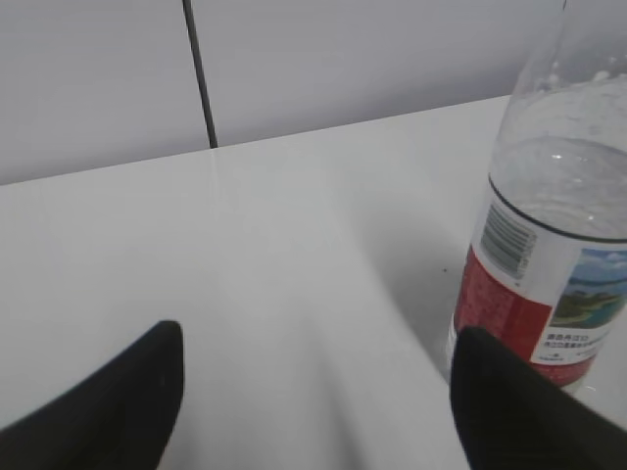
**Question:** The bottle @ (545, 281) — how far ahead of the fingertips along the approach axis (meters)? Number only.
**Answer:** 0.052

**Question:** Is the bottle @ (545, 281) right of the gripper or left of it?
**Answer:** right

